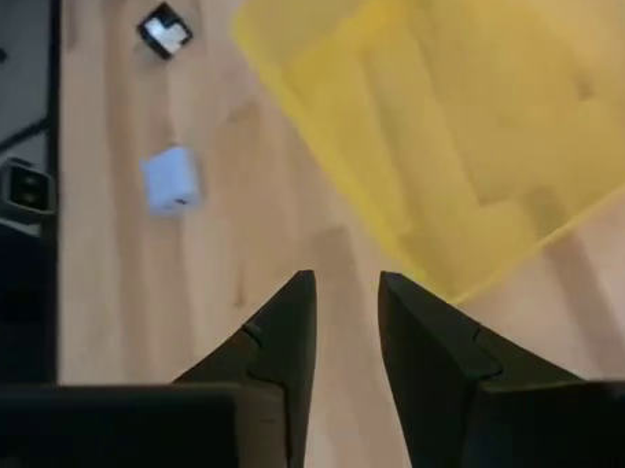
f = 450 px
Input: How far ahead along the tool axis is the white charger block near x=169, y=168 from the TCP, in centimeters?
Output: 25 centimeters
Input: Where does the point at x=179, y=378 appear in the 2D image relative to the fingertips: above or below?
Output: below
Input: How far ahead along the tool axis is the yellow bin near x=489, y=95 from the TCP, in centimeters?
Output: 21 centimeters
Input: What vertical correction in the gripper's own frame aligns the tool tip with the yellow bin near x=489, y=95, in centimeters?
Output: 3 centimeters up
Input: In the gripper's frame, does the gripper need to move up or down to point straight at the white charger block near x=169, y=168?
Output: down
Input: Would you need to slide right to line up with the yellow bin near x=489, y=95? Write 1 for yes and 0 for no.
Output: 1
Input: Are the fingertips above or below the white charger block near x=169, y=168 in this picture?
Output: below
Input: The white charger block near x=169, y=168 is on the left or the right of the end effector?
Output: left
